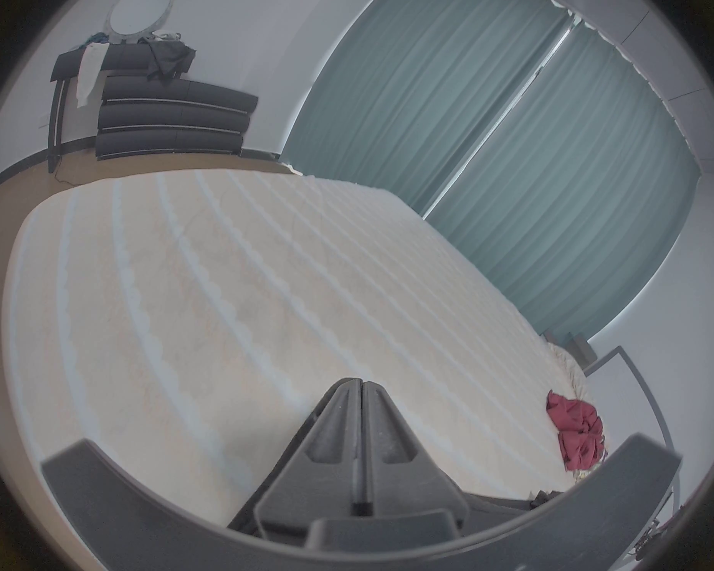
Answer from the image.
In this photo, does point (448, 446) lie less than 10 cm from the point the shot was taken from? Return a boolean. False
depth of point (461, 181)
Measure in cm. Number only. 119.7
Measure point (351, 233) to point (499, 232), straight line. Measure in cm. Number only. 129.4
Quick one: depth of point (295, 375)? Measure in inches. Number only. 6.8
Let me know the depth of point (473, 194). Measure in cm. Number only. 119.4
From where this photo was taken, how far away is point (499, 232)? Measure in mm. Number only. 1198
